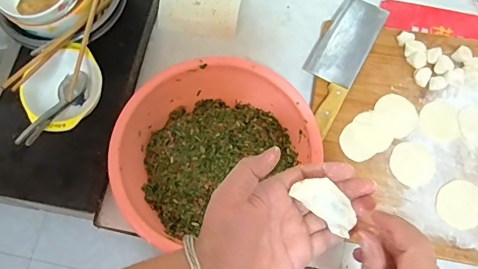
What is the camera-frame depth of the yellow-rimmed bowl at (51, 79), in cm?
60.4
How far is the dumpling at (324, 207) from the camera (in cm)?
30.9
